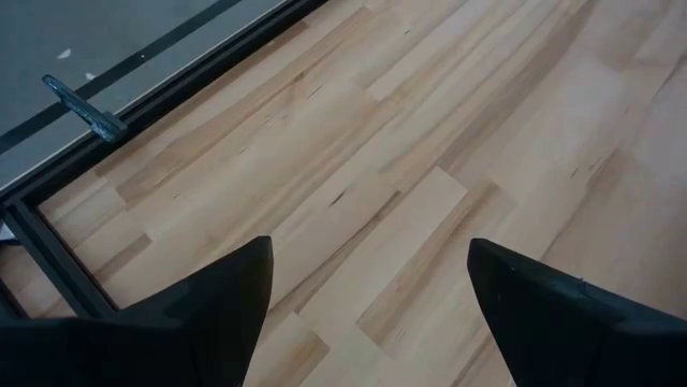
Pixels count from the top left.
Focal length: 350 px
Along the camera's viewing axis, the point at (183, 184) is 13.9 inches out.
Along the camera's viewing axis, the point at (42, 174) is 13.4 inches out.
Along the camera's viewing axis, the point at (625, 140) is 15.6 inches out.
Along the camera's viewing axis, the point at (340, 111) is 15.5 inches out.
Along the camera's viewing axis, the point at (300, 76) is 16.2 inches out.
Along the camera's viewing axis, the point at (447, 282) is 12.9 inches out.
